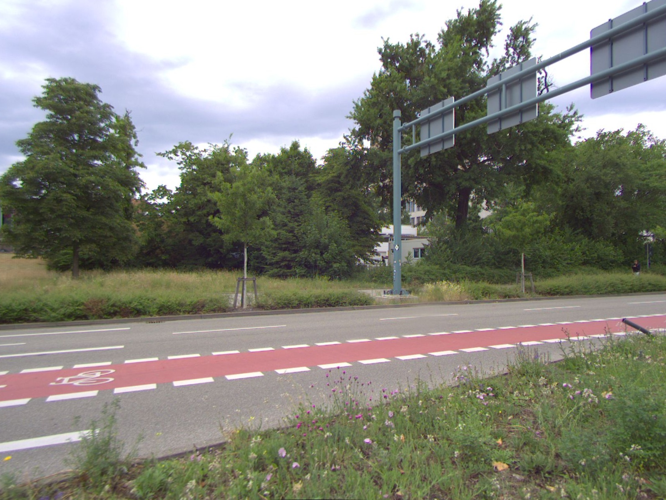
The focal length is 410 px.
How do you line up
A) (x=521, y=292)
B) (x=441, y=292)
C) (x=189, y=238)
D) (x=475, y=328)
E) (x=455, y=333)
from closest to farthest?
(x=455, y=333)
(x=475, y=328)
(x=441, y=292)
(x=521, y=292)
(x=189, y=238)

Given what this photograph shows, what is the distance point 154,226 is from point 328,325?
2469cm

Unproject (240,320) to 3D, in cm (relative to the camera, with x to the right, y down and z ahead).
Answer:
(-265, 193, 1161)

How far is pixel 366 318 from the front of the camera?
11.8m

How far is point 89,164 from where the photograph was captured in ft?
70.7

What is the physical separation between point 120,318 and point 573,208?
1406 inches

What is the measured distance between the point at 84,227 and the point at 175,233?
42.2 feet

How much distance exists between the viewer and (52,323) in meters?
11.1

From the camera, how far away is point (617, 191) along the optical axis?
1395 inches

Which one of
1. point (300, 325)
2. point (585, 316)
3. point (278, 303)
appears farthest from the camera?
point (278, 303)

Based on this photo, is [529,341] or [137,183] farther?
[137,183]

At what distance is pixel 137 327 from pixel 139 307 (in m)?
2.66

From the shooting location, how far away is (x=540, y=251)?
30.1 m

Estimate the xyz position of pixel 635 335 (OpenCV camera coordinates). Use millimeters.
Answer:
(5237, 1418, 7273)

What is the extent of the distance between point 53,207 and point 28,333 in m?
17.5

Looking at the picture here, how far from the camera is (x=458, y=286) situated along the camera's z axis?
18711 millimetres

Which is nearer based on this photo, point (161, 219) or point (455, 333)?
point (455, 333)

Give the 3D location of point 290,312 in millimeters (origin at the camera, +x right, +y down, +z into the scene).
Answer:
(-1400, 1983, 13418)

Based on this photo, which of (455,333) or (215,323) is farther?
(215,323)

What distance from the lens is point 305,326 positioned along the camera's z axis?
1048cm

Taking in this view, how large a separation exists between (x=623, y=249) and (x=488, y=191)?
17.3 m

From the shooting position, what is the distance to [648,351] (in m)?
6.27

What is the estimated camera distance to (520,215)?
19786 mm
